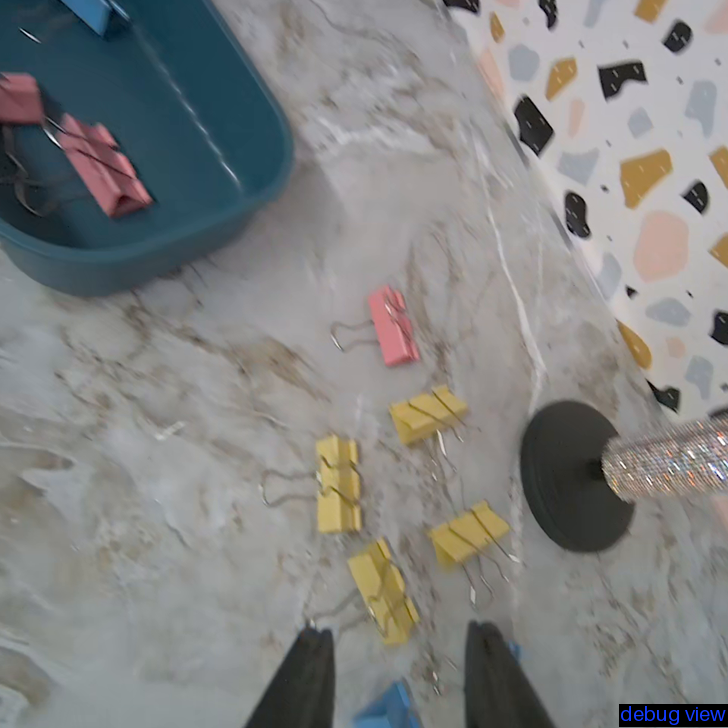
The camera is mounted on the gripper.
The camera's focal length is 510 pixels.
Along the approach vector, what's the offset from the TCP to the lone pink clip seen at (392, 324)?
26.6 cm
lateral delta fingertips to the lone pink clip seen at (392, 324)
0.9 cm to the left
